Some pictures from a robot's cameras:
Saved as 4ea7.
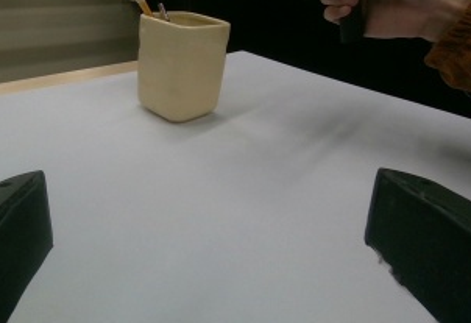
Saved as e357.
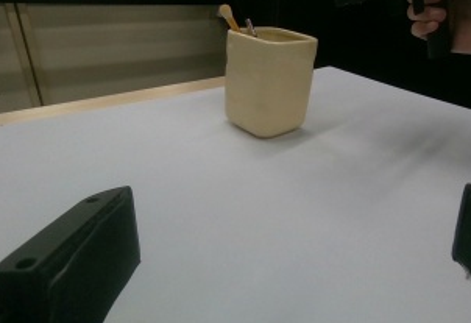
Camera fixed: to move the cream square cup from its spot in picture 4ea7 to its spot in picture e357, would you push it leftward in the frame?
No.
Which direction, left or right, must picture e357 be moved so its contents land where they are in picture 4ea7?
Left.
